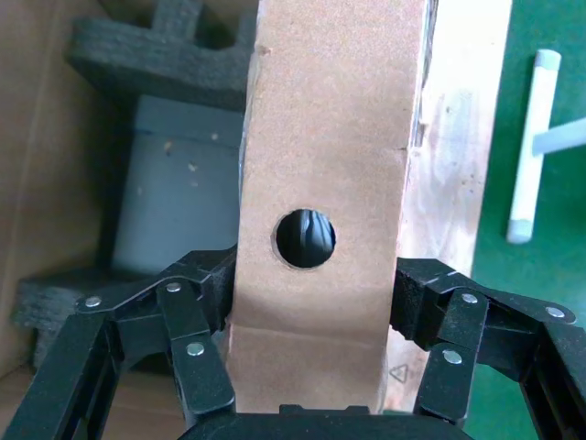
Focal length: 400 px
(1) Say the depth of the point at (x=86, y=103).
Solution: Somewhere near 41.7 centimeters.
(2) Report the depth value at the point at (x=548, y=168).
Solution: That's 49.5 centimeters.
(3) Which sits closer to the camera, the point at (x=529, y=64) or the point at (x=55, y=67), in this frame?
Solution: The point at (x=55, y=67) is in front.
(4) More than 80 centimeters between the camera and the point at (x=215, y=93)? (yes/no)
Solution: no
